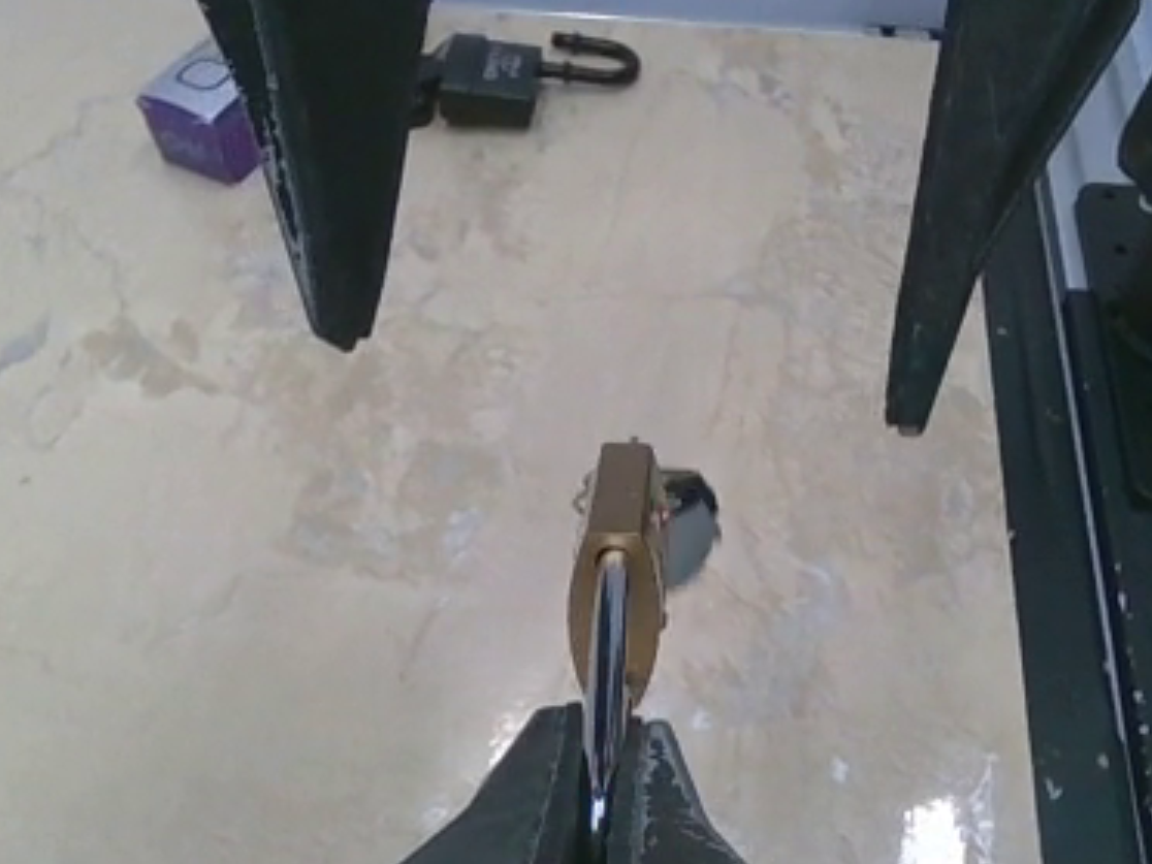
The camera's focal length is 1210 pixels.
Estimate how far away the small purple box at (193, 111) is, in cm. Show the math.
Real size ≈ 6.0 cm
Edge pixels: (174, 66), (225, 182)
Size in pixels = √((225 − 174)² + (182 − 66)²) = 127 px
Distance from the camera = focal length × real size / size in pixels = 1210 × 6.0 / 127 = 57.2 cm
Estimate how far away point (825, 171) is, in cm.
63.0
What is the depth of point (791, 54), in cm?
68.9
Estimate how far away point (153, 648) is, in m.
0.46
